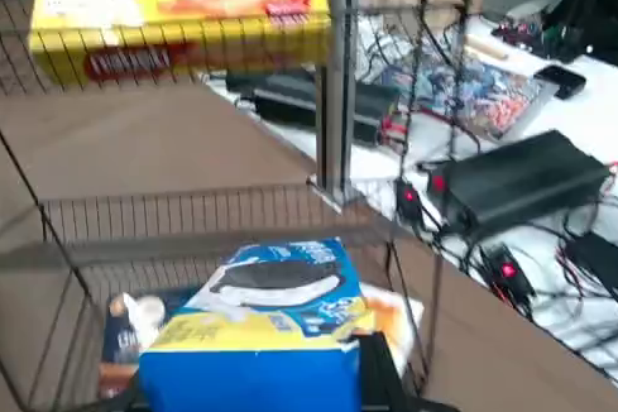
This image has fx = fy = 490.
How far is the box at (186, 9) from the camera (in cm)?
32.4
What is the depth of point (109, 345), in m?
0.519
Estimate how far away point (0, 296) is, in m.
0.640
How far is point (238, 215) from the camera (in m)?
0.742
